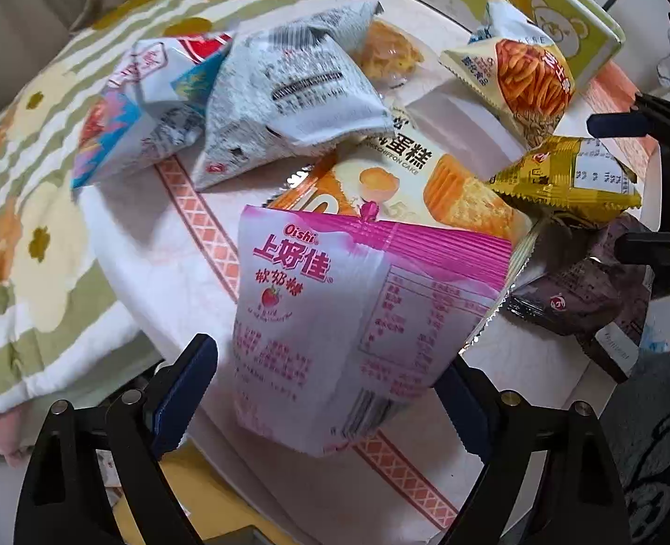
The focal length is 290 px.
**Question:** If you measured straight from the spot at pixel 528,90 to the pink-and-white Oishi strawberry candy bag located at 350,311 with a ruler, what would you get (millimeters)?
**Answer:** ~175 mm

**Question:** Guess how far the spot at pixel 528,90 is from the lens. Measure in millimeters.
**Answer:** ~123 mm

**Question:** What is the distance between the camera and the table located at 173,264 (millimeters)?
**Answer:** ~146 mm

